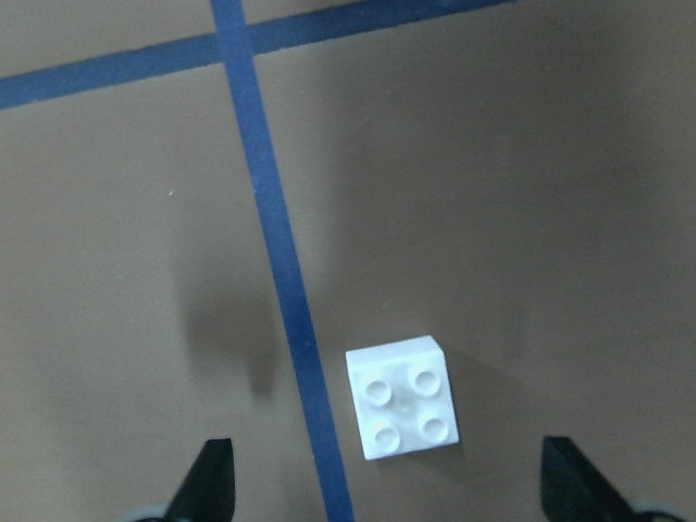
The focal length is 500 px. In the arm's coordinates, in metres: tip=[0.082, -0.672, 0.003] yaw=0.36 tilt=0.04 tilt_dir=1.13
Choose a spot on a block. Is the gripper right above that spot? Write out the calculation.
Block: pixel (399, 383)
Spot straight below the gripper: (388, 437)
Error right in the image ≈ 0.003 m
Error up in the image ≈ 0.017 m
Image right, in the arm's axes = (cos(yaw), sin(yaw)) = (cos(0.36), sin(0.36)) = (0.936, 0.352)
Image up, in the arm's axes = (-sin(yaw), cos(yaw)) = (-0.352, 0.936)
Move = error right × image right + error up × image up = 0.003 × (0.936, 0.352) + 0.017 × (-0.352, 0.936) = (-0.003, 0.017) m
New position = tip + move = (0.082, -0.672) + (-0.003, 0.017) = (0.079, -0.655) m
Distance to move = √((-0.003)² + 0.017²) = 0.017 m
Lined up (within 0.02 m)? 0.017 < 0.02, so yes
